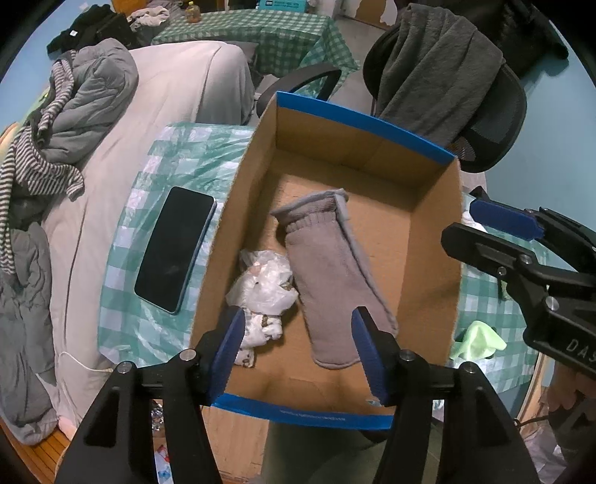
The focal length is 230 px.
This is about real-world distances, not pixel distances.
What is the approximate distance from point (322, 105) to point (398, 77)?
0.45 metres

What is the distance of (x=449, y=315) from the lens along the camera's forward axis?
182 millimetres

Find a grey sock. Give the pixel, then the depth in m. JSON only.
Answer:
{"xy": [328, 275], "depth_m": 0.238}

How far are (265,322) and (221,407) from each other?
102 mm

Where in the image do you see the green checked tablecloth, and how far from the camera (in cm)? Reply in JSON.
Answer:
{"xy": [148, 331], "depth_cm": 24.3}

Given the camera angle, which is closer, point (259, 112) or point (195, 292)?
point (195, 292)

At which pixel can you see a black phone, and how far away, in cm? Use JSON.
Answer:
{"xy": [174, 247], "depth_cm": 26.5}

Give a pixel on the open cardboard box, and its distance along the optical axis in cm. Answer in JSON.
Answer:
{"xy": [428, 260], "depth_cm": 24.2}

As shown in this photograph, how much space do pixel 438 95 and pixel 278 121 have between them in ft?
1.58

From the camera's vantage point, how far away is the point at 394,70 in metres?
0.41

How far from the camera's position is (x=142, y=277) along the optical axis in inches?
9.91

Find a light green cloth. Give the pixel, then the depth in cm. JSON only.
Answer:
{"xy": [478, 341], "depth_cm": 24.5}

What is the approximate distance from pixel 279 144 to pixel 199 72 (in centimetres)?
72.0

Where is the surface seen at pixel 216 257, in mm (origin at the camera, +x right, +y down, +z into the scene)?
(-66, 5, 181)

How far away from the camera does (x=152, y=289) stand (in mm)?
252

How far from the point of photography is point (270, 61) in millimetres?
1056

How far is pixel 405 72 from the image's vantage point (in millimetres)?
402

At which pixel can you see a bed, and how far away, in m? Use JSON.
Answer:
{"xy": [123, 123], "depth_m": 0.553}

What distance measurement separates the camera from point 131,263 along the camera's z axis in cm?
25.1

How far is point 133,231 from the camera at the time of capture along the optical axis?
259 mm

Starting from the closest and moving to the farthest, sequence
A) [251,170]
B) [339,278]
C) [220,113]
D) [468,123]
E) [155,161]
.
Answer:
[251,170], [339,278], [155,161], [468,123], [220,113]

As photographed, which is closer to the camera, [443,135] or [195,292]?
[195,292]

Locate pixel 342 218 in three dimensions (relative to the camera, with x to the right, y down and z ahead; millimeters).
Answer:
(47, -33, 226)
